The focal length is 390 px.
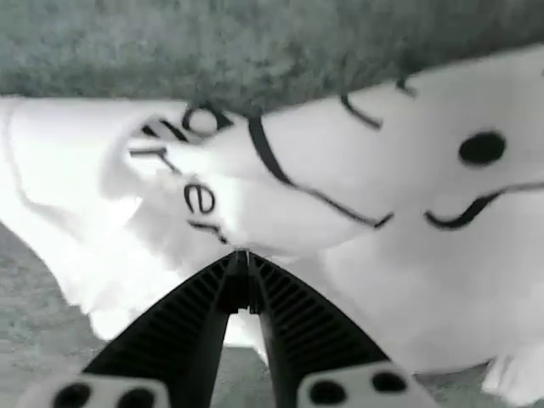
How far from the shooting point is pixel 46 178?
0.126 meters

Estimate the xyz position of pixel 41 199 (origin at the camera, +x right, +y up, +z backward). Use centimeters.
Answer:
(-7.5, 0.0, -13.1)

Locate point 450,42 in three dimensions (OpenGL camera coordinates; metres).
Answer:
(0.050, 0.042, -0.103)

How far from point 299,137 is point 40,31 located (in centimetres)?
7.6

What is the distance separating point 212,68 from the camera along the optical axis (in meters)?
0.109

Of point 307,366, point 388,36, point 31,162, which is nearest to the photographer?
point 307,366

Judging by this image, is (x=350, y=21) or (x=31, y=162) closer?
(x=350, y=21)

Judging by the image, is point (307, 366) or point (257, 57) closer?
point (307, 366)

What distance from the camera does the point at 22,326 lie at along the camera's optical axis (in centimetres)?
19.1

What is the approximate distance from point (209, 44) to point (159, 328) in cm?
7.5

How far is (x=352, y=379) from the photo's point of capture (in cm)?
7.4

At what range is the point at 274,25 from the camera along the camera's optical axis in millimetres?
102

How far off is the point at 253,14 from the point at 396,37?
38 millimetres

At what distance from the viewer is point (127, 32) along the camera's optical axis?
0.104 metres

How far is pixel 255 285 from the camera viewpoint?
0.382ft

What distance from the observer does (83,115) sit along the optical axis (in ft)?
0.379

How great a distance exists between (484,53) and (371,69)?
0.030 metres

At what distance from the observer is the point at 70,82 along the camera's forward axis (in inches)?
4.43

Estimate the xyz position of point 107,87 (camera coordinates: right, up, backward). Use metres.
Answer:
(-0.045, 0.033, -0.113)

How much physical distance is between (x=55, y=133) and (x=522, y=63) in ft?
0.435

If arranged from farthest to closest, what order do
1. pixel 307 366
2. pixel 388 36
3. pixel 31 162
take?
pixel 31 162, pixel 388 36, pixel 307 366

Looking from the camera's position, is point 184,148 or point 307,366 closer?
point 307,366
